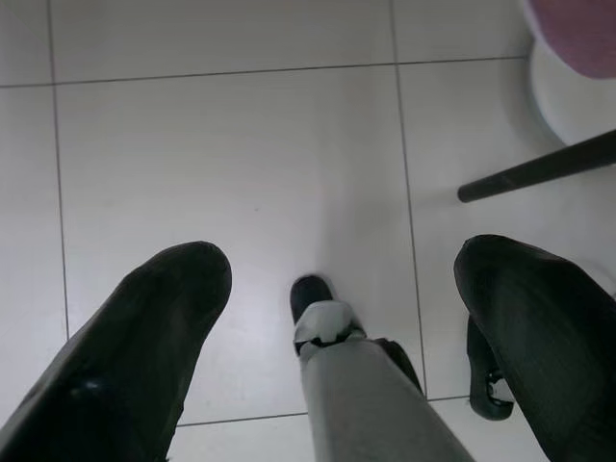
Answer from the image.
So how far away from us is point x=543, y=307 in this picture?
2.7 inches
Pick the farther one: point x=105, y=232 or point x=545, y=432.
point x=105, y=232
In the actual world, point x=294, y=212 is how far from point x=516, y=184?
12.7 inches
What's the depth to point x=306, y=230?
24.7 inches
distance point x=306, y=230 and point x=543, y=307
22.1 inches
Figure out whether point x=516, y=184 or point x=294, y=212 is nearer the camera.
point x=516, y=184
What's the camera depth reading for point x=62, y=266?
23.2 inches
